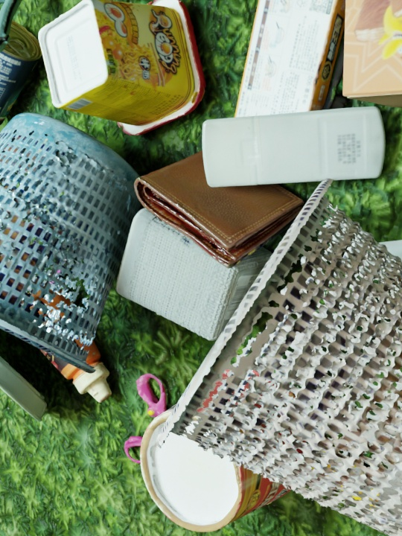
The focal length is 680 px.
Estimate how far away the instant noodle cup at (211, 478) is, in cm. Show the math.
Edge pixels: (137, 379), (276, 499)
True size ≈ 16.8 cm
Apparent size = sqrt((276 - 137)^2 + (499 - 379)^2) = 184 px
Depth = focal length * true size / apparent size = 680 * 16.8 / 184 = 62.1 cm
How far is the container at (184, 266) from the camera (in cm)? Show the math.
Edge pixels: (126, 243), (251, 284)
True size ≈ 12.4 cm
Apparent size = sqrt((251 - 126)^2 + (284 - 243)^2) = 132 px
Depth = focal length * true size / apparent size = 680 * 12.4 / 132 = 63.9 cm
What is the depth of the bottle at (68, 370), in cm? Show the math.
Edge pixels: (34, 293), (101, 401)
True size ≈ 14.6 cm
Apparent size = sqrt((101 - 34)^2 + (401 - 293)^2) = 127 px
Depth = focal length * true size / apparent size = 680 * 14.6 / 127 = 78.2 cm
